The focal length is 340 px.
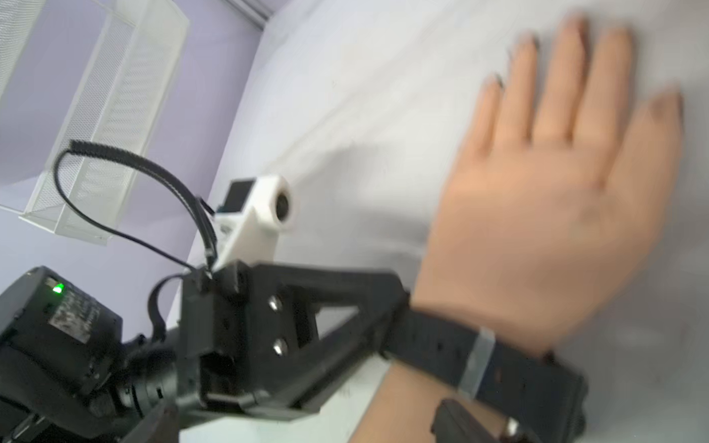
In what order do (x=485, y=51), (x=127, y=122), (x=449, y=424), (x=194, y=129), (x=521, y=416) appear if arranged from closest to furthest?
(x=449, y=424) → (x=521, y=416) → (x=485, y=51) → (x=127, y=122) → (x=194, y=129)

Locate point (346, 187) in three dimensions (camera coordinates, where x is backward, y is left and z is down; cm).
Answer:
(-30.6, 0.9, -2.8)

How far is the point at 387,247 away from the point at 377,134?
101 mm

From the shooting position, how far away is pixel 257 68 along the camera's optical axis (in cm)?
60.3

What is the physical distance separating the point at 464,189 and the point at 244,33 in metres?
0.66

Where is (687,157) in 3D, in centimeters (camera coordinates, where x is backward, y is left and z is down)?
(-16.0, -13.2, -2.4)

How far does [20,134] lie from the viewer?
0.42 m

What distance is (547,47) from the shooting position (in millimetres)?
219

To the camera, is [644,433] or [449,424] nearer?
[449,424]

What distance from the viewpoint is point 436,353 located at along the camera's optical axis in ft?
0.46

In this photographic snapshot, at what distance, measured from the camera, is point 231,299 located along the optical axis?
165 mm

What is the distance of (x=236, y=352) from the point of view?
6.09 inches

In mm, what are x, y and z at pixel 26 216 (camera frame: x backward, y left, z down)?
(-386, 431, -6)

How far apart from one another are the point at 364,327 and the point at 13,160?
570 millimetres

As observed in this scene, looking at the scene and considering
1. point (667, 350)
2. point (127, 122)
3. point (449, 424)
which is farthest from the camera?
point (127, 122)

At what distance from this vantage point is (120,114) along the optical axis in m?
0.40

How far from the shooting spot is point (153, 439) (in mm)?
74

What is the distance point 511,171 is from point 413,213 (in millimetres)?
82

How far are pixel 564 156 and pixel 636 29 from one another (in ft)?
0.26

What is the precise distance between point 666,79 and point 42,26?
0.68 m

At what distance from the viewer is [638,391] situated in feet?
0.48

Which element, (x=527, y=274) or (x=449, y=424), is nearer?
(x=449, y=424)

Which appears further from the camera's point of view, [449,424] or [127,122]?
[127,122]
